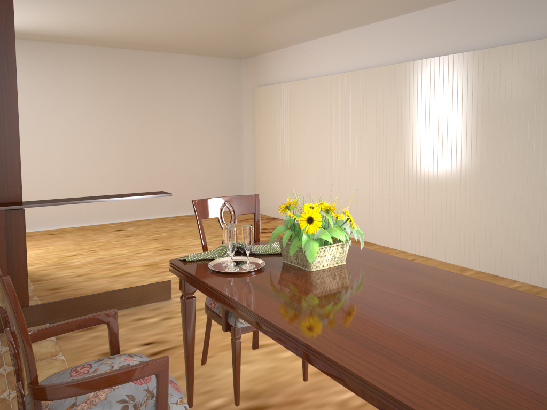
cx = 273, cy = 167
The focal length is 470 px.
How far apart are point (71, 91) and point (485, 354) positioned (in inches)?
250

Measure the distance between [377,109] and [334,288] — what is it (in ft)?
13.0

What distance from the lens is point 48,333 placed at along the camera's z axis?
133 cm

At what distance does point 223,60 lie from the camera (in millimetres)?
7503

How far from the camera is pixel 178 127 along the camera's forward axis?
23.5ft

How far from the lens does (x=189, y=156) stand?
7287 mm

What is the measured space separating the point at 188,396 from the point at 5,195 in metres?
2.00

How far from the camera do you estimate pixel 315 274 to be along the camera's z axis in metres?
1.57

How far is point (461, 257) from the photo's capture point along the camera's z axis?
172 inches

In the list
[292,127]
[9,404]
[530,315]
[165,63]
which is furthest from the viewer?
[165,63]

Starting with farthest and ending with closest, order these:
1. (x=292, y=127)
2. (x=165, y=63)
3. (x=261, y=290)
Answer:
(x=165, y=63) > (x=292, y=127) > (x=261, y=290)

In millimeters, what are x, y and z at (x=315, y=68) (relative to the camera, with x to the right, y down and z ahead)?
(551, -1288, 6131)

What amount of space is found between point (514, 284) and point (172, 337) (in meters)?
2.74

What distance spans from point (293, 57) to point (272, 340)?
4518 mm

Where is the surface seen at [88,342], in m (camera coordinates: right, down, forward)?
(-1.10, 1.05, 2.82)

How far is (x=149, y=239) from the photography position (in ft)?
18.2

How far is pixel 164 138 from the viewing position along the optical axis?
705 cm

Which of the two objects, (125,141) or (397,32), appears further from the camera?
(125,141)

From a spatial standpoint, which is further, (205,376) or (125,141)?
(125,141)

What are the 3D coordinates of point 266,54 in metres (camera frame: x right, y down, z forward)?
(-0.10, -1.70, 7.10)

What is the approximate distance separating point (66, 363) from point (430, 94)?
3754 mm

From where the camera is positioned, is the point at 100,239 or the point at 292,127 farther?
the point at 292,127

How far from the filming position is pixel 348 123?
18.3 ft
